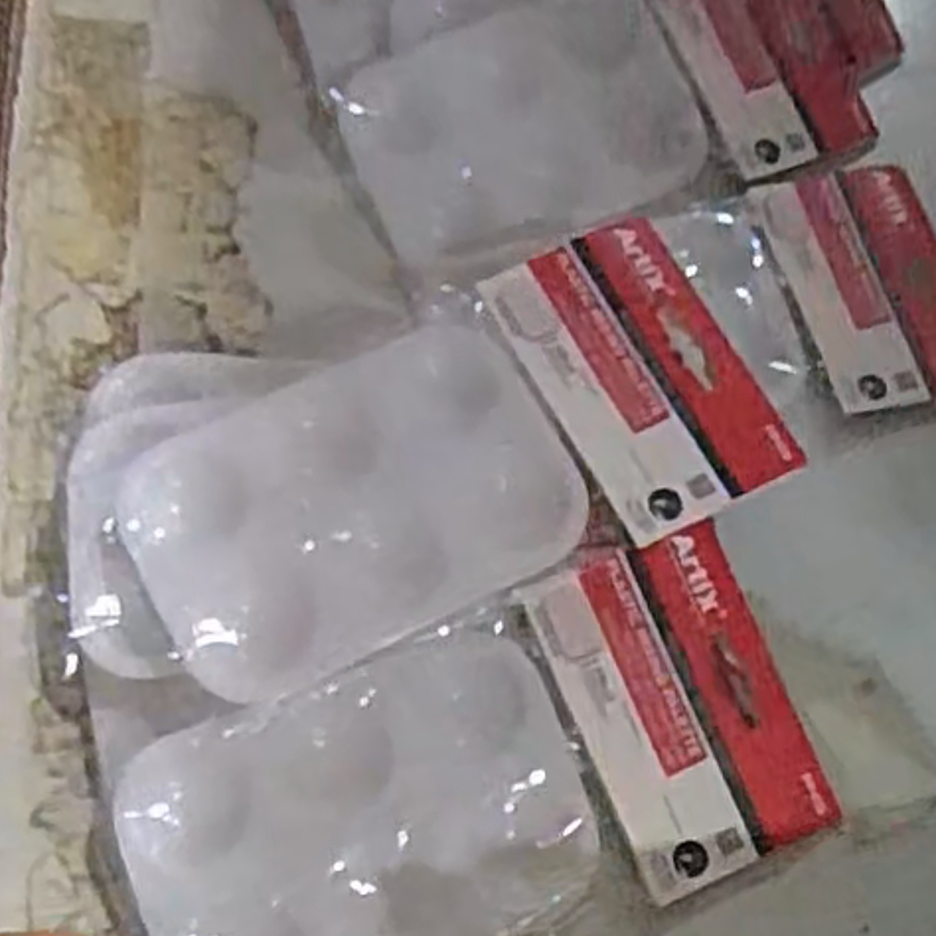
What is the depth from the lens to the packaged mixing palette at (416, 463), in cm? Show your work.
Edges: (155, 612), (728, 334)
True span across the view ≈ 19.0 cm
Span in the image = √((728 − 155)² + (612 − 334)²) = 637 px
Focal length ≈ 1230 px
Distance from the camera = focal length × true span / span in the image = 1230 × 19.0 / 637 = 36.7 cm
